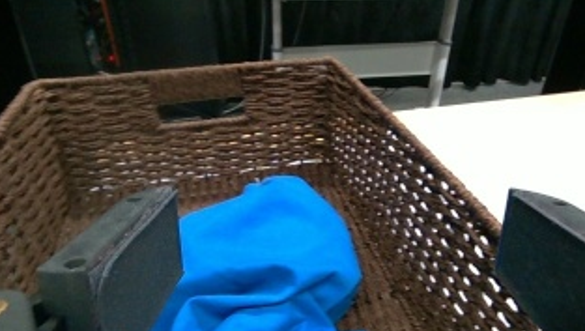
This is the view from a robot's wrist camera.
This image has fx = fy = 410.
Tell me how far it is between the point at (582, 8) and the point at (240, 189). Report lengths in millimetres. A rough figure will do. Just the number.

1421

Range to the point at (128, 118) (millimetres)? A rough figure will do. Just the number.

364

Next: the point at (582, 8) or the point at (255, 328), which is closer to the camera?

point at (255, 328)

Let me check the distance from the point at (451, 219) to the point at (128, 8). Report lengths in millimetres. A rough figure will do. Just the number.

1752

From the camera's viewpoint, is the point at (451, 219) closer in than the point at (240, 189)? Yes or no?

yes

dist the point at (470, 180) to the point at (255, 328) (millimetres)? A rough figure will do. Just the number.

303

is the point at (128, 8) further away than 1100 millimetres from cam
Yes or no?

yes

